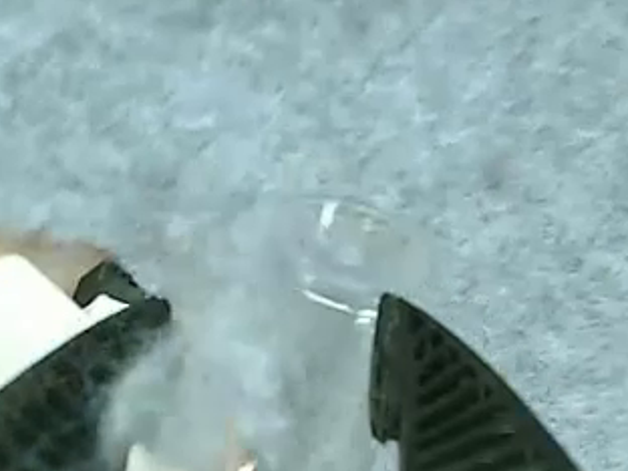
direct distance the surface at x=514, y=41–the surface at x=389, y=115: 0.061 metres.
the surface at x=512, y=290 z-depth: 0.382 metres.
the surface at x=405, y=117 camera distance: 0.373 metres.
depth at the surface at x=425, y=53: 0.374 metres.
